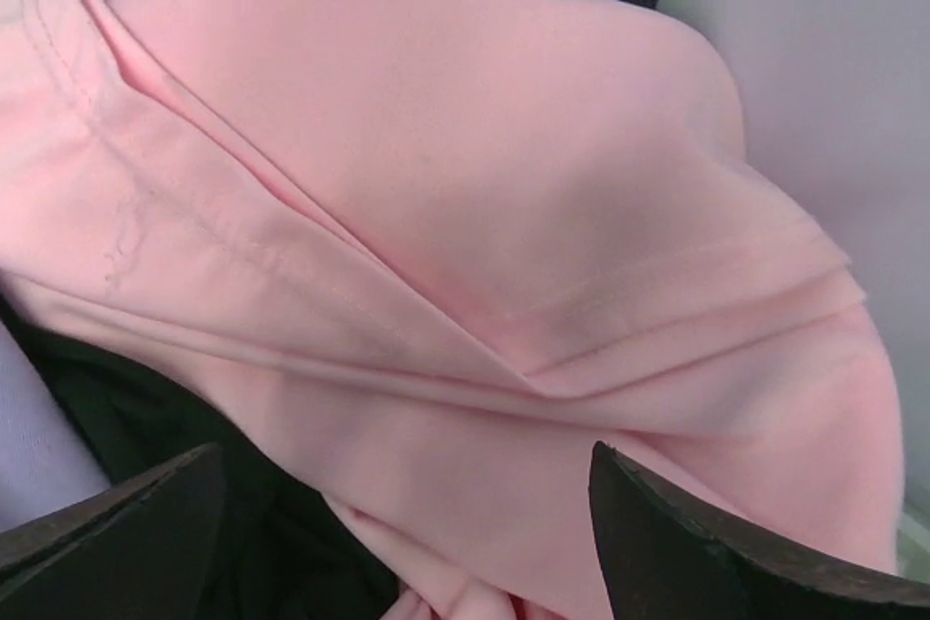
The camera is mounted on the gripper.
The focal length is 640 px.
The separation between the fingertips and the pink cloth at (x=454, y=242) measures 6.0cm.
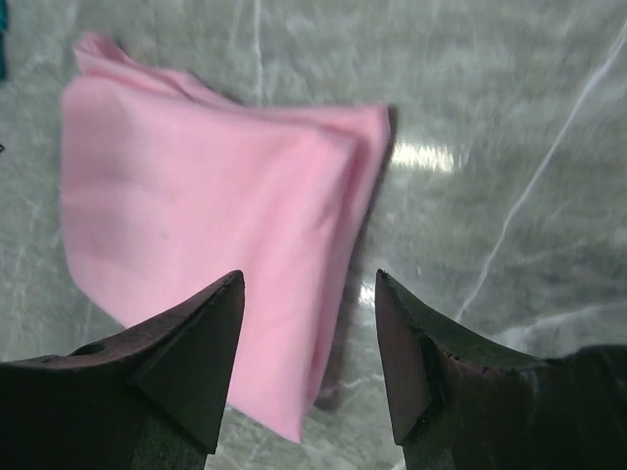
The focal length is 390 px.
The separation between the fingertips and the pink cloth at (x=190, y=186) measures 13.9cm.
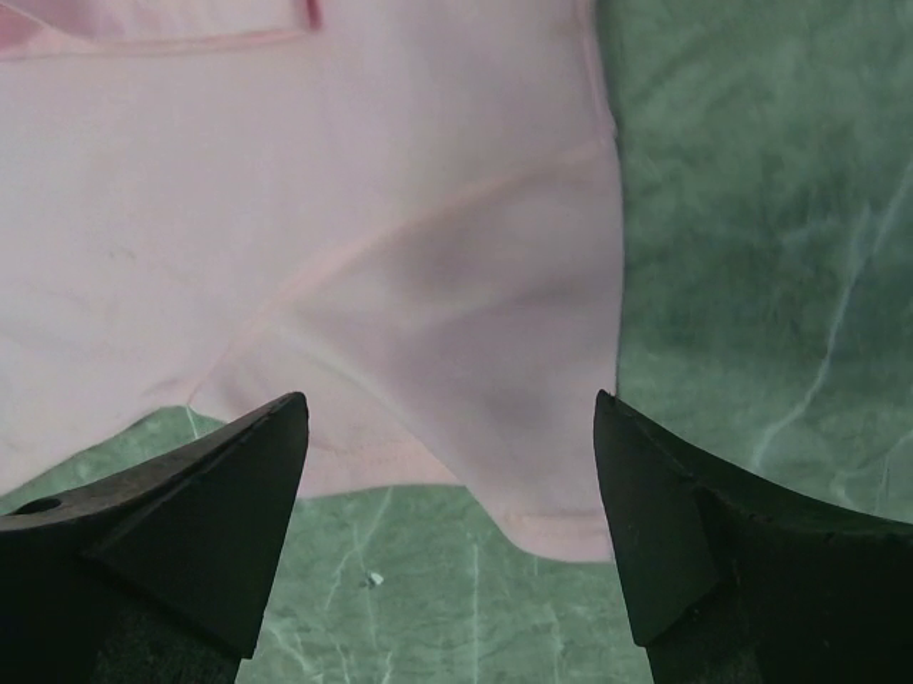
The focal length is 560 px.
The separation between the fingertips and the pink cloth at (x=360, y=214) measures 6.9cm.
